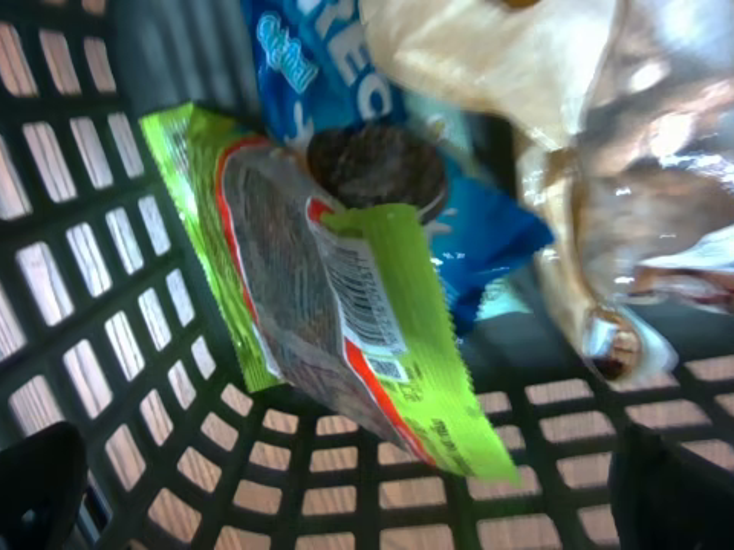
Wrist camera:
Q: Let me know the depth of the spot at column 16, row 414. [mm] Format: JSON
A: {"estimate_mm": 131}
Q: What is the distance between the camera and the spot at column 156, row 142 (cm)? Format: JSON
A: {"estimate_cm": 21.3}
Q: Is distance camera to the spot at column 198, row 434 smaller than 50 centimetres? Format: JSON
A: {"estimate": true}
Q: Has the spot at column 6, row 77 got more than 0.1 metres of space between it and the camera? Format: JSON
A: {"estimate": true}
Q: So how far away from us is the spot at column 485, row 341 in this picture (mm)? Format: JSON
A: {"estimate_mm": 243}
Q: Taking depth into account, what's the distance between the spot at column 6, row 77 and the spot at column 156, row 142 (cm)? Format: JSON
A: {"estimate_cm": 7.1}
